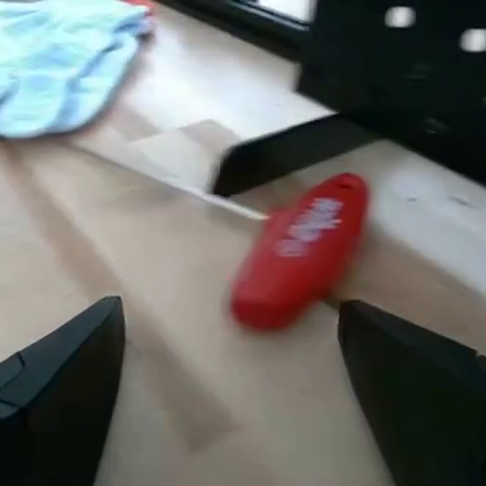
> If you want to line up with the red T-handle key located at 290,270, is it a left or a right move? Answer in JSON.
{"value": "right"}
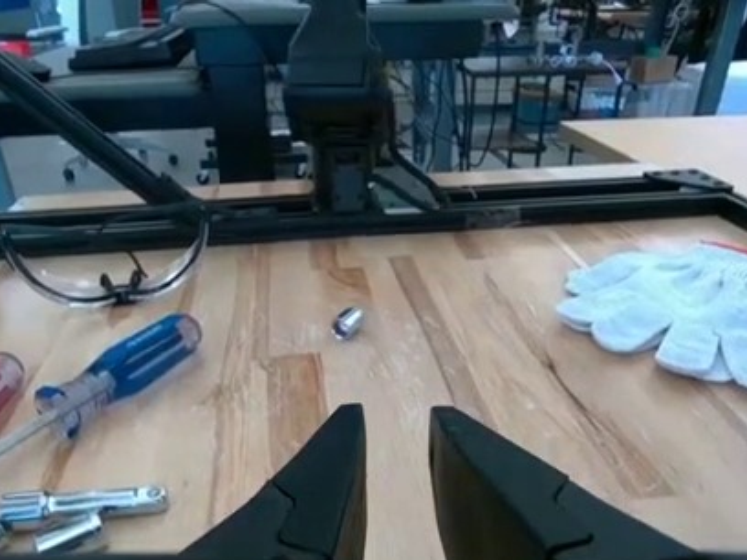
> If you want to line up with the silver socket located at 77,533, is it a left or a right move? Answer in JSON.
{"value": "left"}
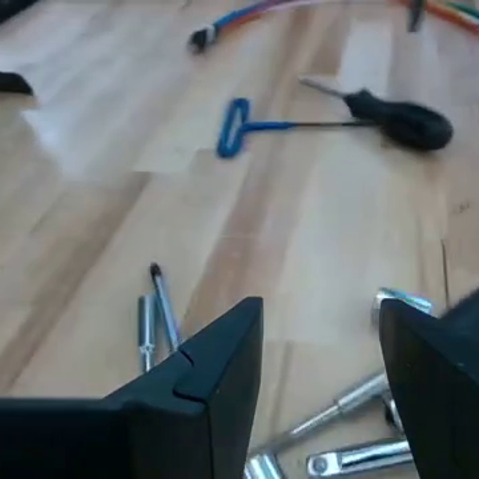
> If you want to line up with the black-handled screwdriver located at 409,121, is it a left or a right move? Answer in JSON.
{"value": "right"}
